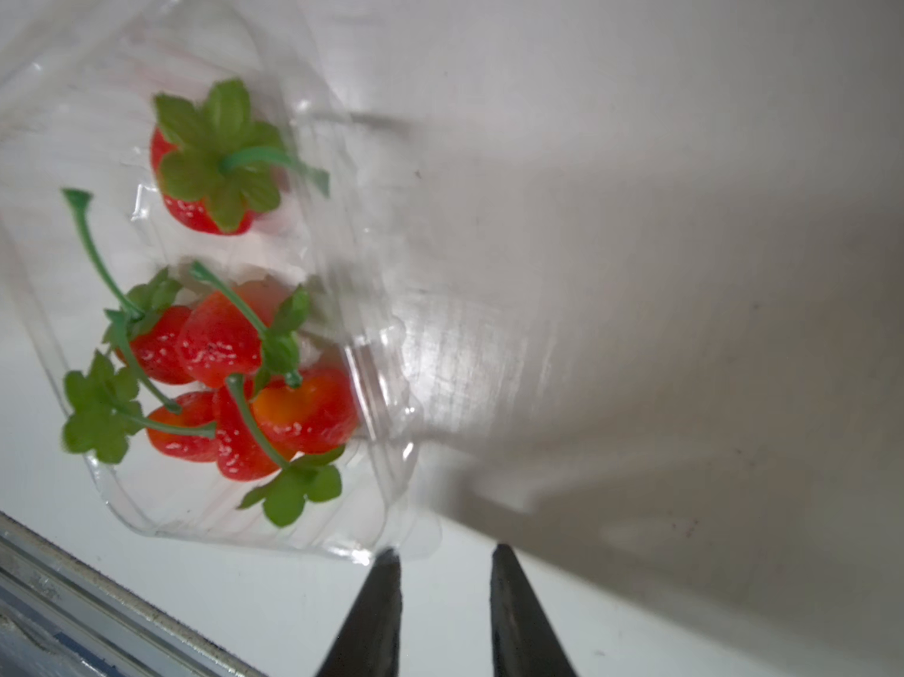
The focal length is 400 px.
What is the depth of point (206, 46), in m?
0.090
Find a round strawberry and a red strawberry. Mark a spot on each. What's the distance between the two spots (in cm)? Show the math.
Round strawberry: pixel (309, 417), depth ≈ 9.4 cm
Red strawberry: pixel (195, 449), depth ≈ 11.1 cm
Difference across the image ≈ 3.9 cm
Depth difference = 11.1 - 9.4 = 1.7 cm
Distance = √(difference across the image² + depth difference²) = √(3.9² + 1.7²) = 4.3 cm
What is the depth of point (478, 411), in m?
0.097
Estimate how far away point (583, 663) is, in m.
0.108
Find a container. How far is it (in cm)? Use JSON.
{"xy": [73, 133], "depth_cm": 11.0}
